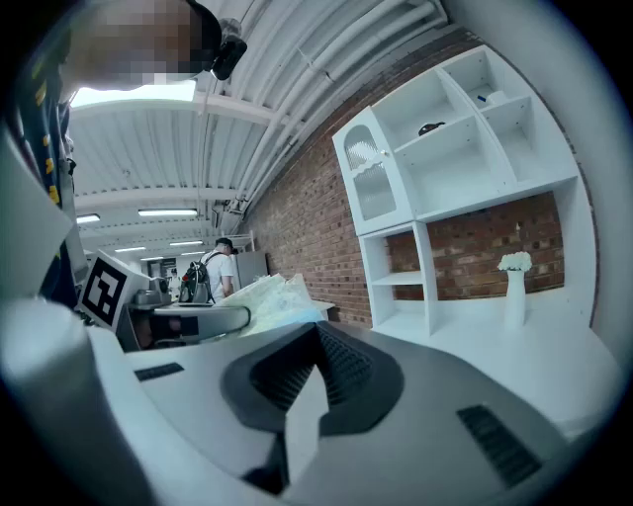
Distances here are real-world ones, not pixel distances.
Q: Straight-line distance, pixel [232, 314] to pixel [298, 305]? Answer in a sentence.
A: distance from pixel [232, 314] to pixel [298, 305] is roughly 73 millimeters
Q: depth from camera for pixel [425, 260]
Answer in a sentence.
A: The distance from the camera to pixel [425, 260] comes out to 558 millimeters.
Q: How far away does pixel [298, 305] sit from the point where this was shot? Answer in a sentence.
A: Looking through the camera, pixel [298, 305] is about 153 millimeters away.
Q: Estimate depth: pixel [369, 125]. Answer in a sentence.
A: The distance from the camera to pixel [369, 125] comes out to 611 millimeters.
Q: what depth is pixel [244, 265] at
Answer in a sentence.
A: Pixel [244, 265] sits 2243 millimeters from the camera.
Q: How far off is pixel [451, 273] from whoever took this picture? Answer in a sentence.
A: The distance between the lens and pixel [451, 273] is 665 millimeters.
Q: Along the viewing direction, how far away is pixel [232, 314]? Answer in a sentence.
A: Pixel [232, 314] has a depth from the camera of 143 millimeters.
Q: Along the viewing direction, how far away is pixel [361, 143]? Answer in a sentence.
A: Judging by eye, pixel [361, 143] is 677 millimeters from the camera.
